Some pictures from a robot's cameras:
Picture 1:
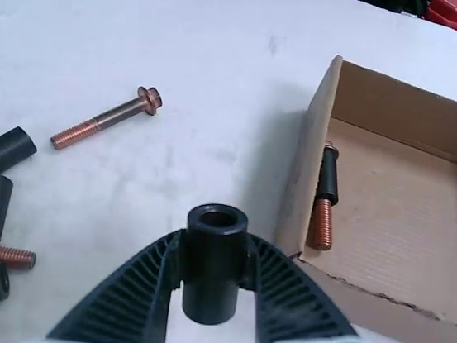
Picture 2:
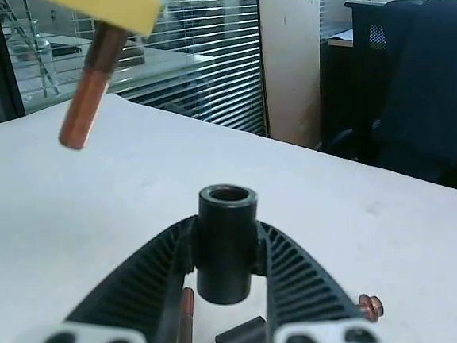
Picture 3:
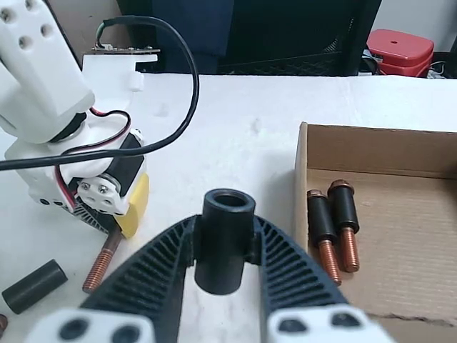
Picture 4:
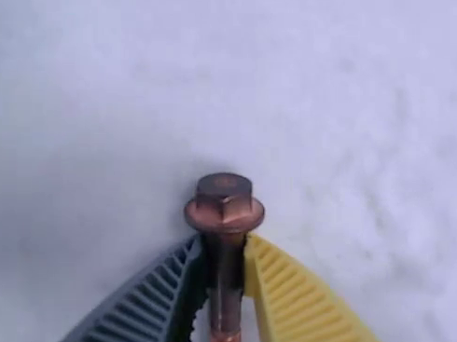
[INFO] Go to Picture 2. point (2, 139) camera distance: 618 millimetres
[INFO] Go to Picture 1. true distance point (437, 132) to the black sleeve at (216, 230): 245 millimetres
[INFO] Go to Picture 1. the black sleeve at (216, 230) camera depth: 119 millimetres
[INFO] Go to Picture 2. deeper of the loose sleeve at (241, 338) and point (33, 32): Point (33, 32)
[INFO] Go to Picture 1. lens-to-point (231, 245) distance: 120 millimetres
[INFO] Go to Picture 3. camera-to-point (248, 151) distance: 339 millimetres
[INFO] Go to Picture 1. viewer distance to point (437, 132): 292 millimetres
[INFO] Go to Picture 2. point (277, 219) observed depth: 393 millimetres
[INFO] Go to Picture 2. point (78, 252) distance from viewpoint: 348 millimetres
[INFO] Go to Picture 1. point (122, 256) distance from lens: 205 millimetres
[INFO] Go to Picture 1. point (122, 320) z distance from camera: 88 millimetres
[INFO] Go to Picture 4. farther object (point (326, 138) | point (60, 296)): Point (60, 296)
